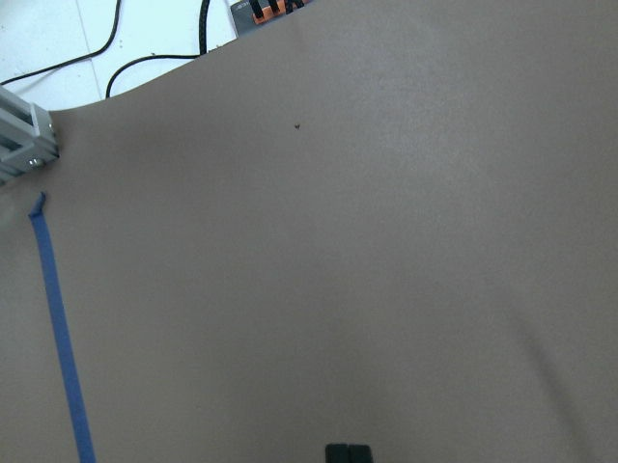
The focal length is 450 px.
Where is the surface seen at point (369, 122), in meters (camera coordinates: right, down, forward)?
(0.036, -0.066, 0.274)

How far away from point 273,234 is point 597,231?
0.580 feet

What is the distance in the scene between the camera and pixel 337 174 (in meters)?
0.270

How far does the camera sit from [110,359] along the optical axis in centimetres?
27.1

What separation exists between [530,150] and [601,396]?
13.2cm

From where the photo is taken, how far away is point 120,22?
1.519 feet

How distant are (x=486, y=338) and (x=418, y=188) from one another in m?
0.089

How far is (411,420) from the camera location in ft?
0.758

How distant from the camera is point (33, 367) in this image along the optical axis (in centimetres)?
28.0

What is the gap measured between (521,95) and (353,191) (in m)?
0.112

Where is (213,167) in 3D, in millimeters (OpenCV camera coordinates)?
(-62, -40, 287)

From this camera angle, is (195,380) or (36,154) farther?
(36,154)

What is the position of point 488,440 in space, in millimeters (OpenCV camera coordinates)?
(89, 105, 222)

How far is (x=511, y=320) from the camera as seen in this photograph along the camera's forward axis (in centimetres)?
23.3

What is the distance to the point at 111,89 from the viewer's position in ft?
1.455

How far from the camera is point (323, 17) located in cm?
29.8

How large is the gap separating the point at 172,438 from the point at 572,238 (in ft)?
0.806

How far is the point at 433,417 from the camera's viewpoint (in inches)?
9.04

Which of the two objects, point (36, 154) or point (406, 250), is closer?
point (406, 250)

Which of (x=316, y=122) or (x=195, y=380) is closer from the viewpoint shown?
(x=195, y=380)

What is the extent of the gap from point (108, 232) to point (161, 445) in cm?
13.5
